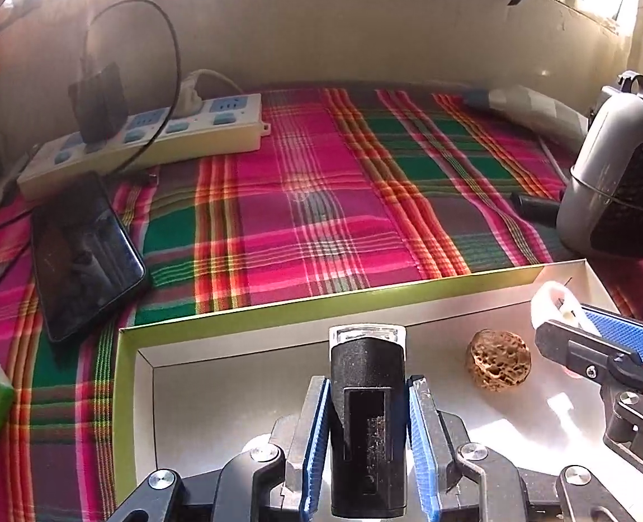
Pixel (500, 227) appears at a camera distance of 221 mm.
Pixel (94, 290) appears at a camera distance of 168 mm.
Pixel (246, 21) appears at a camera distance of 321 mm.
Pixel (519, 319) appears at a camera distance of 168 mm.
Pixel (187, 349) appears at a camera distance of 141 mm.
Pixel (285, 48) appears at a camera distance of 357 mm.
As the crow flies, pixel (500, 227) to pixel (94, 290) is 267 mm.
